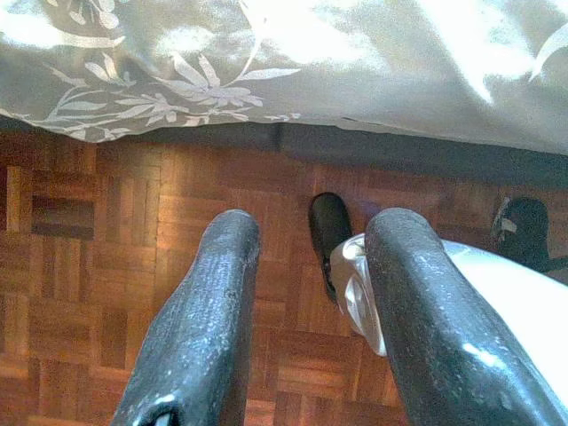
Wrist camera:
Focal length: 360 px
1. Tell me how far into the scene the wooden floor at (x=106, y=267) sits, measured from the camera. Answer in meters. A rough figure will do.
Looks like 0.74m.
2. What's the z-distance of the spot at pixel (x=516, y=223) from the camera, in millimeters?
Roughly 663mm.
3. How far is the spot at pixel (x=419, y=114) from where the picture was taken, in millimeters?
The camera is 310mm from the spot at pixel (x=419, y=114).
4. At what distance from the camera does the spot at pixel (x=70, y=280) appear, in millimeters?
The camera is 755mm from the spot at pixel (x=70, y=280).
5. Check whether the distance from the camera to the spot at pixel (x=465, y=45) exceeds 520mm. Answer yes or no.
No.
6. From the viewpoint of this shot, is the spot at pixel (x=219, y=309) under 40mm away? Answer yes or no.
No.
